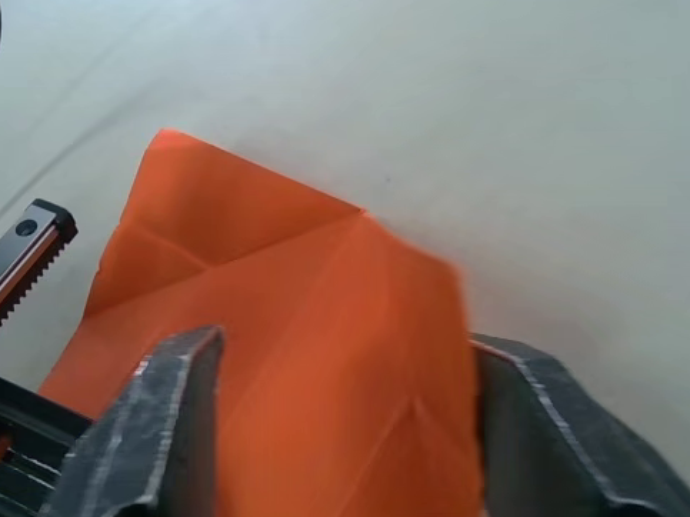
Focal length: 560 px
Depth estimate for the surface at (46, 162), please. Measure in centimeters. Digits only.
26.6

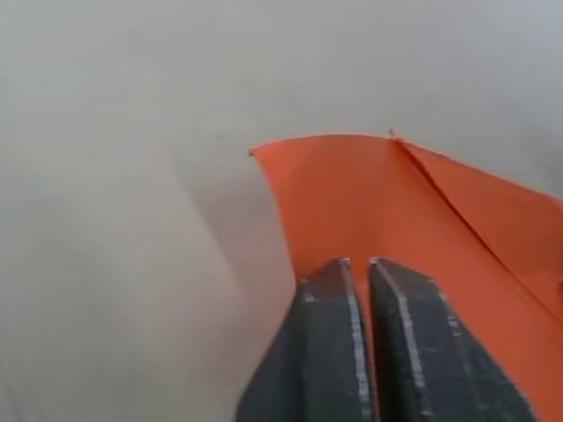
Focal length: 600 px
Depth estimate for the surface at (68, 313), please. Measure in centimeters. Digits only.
13.1

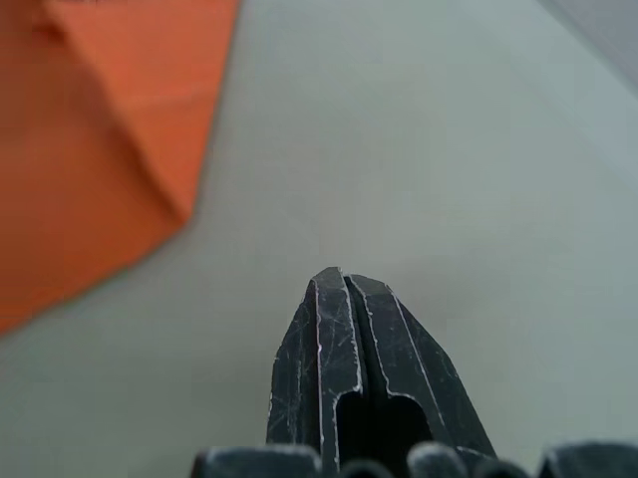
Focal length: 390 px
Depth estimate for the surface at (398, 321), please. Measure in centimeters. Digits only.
7.0

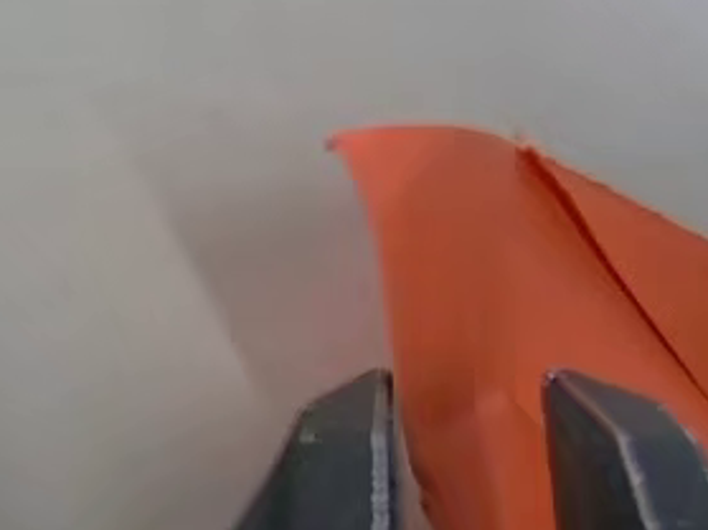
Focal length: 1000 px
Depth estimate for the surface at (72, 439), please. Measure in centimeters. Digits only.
11.6

